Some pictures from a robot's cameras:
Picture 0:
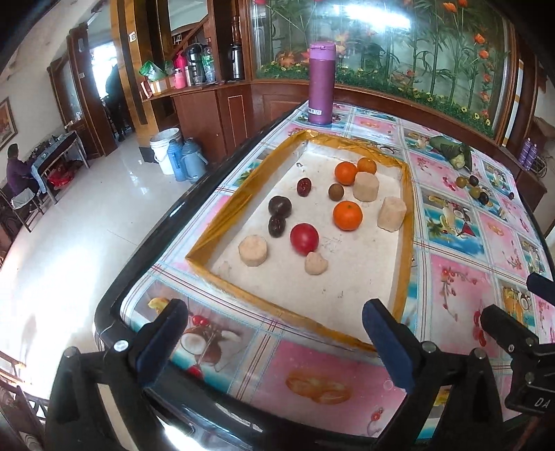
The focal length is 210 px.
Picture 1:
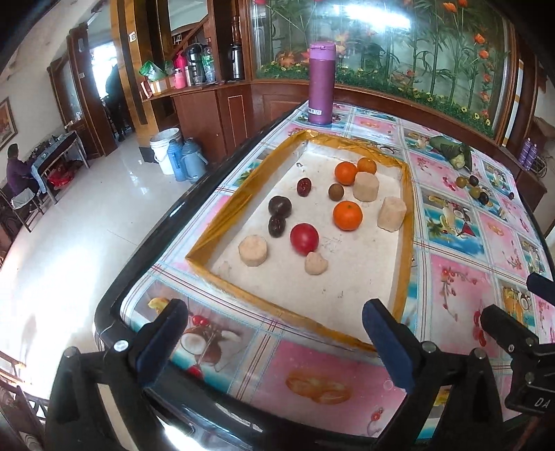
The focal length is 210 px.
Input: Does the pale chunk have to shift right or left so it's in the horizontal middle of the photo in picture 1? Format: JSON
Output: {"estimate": "left"}
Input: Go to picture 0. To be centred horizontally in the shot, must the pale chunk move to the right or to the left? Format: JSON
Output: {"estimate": "left"}
